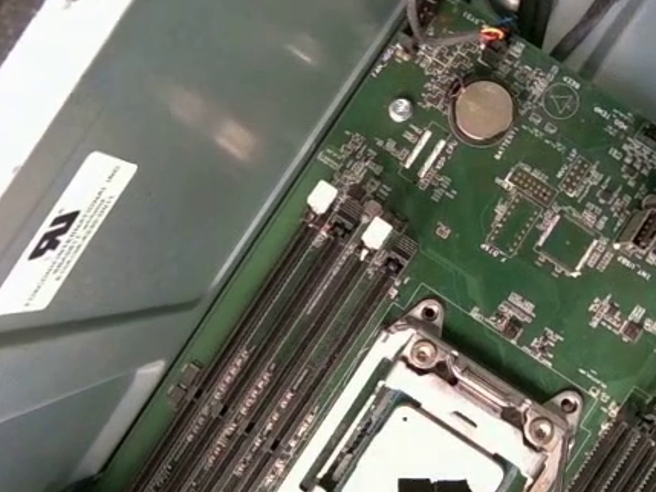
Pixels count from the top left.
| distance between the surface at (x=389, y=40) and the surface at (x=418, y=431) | 0.132 m |
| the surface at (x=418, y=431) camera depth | 0.193 m |
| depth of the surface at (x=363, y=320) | 0.201 m |
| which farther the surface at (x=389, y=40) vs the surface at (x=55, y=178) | the surface at (x=389, y=40) |
